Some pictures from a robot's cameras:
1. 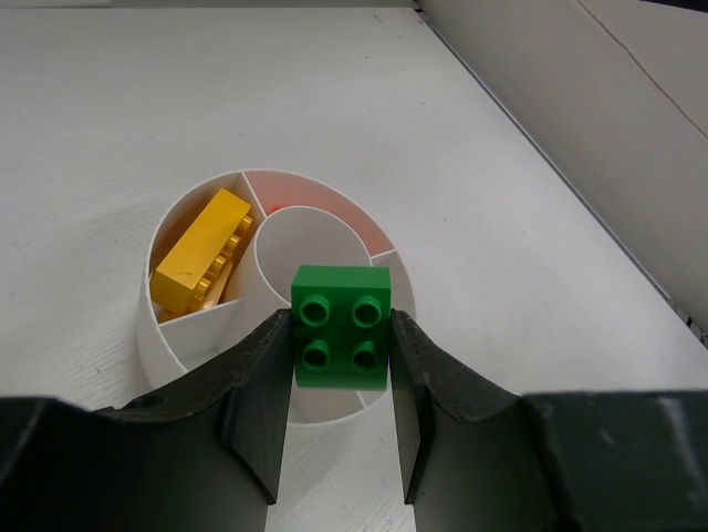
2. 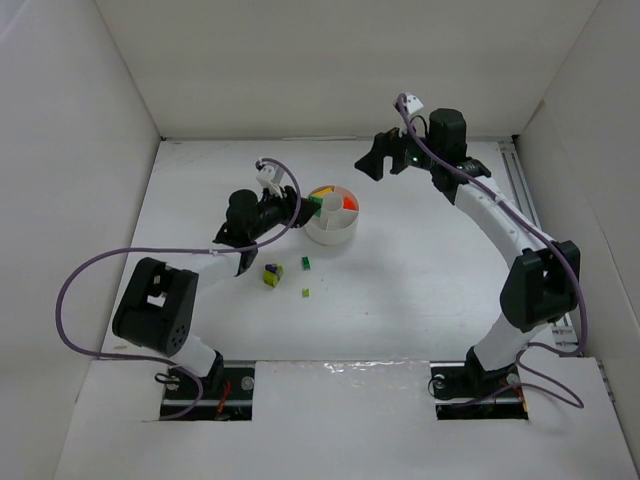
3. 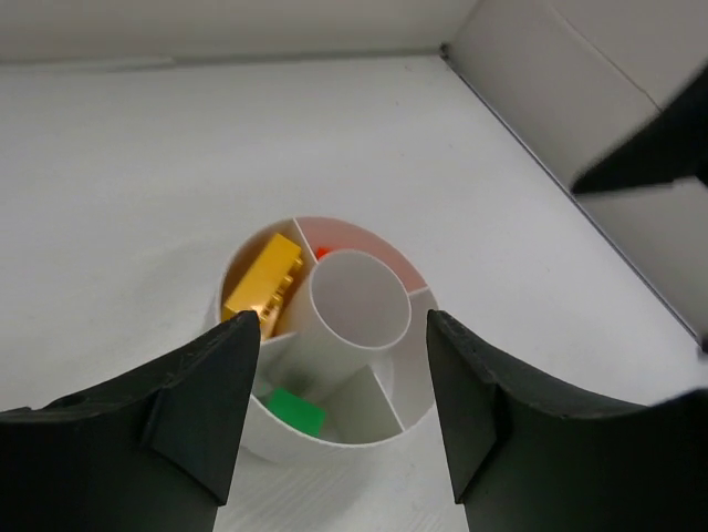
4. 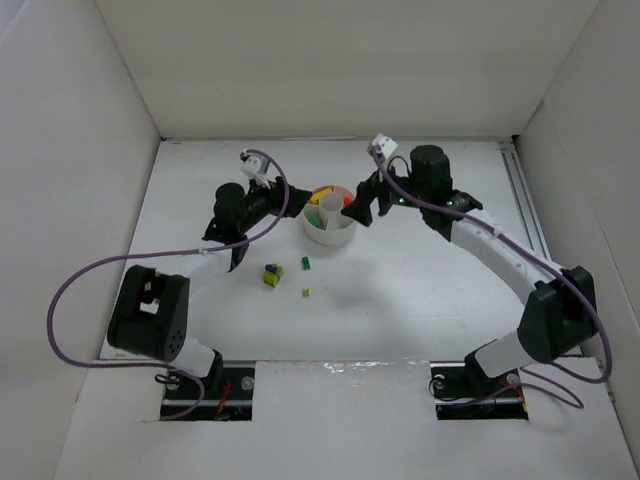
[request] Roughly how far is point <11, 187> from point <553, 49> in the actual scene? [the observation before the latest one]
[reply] 0.736 meters
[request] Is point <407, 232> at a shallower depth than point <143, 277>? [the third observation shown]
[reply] No
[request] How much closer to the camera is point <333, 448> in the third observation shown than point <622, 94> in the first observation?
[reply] 0.400 meters
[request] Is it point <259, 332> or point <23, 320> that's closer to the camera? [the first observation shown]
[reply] Point <259, 332>
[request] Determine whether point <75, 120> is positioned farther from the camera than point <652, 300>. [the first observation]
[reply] No
